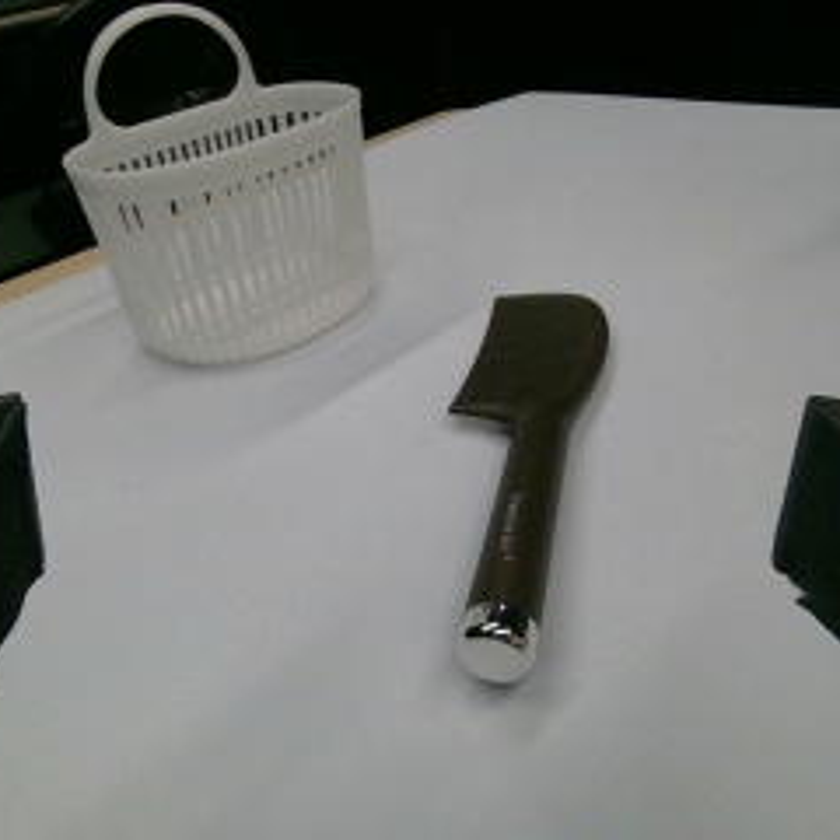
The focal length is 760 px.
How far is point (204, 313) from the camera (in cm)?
33.0
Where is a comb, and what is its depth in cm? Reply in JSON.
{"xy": [530, 474], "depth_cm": 23.1}
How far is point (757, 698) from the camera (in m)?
0.178
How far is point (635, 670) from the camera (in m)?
0.188
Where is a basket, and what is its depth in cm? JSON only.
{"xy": [222, 218], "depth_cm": 30.6}
